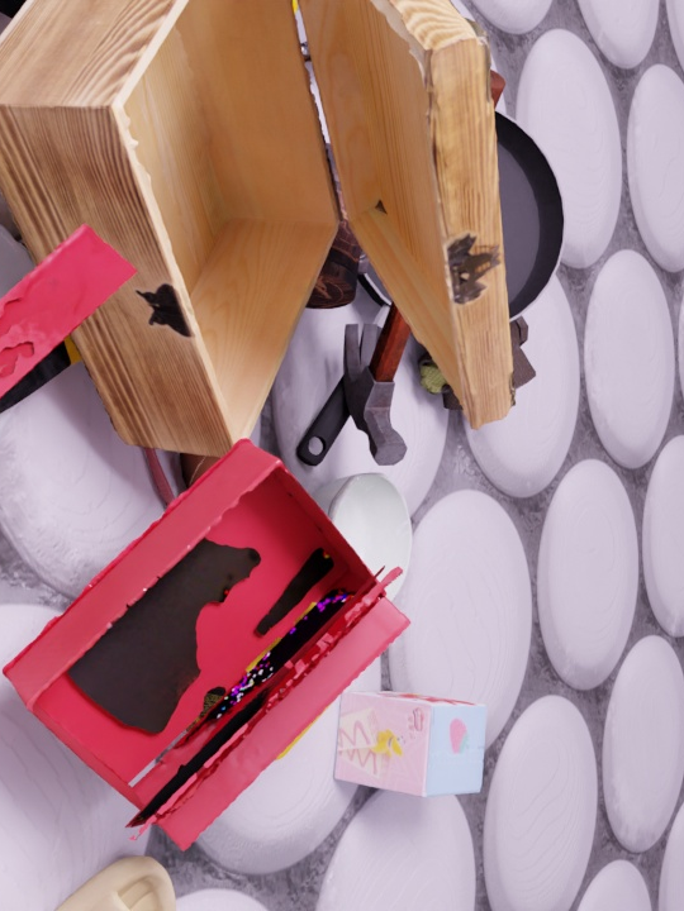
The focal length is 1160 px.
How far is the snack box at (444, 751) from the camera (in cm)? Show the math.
Endpoints: (371, 745), (485, 745)
Physical size ~ 9.8 cm
Size in pixels = 485 - 371 = 114 px
Distance = focal length * physical size / size in pixels = 1160 * 9.8 / 114 = 99.7 cm
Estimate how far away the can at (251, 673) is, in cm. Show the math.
Endpoints: (317, 602), (184, 740)
Physical size ~ 14.0 cm
Size in pixels = sqrt((317 - 184)**2 + (740 - 602)**2) = 192 px
Distance = focal length * physical size / size in pixels = 1160 * 14.0 / 192 = 84.6 cm
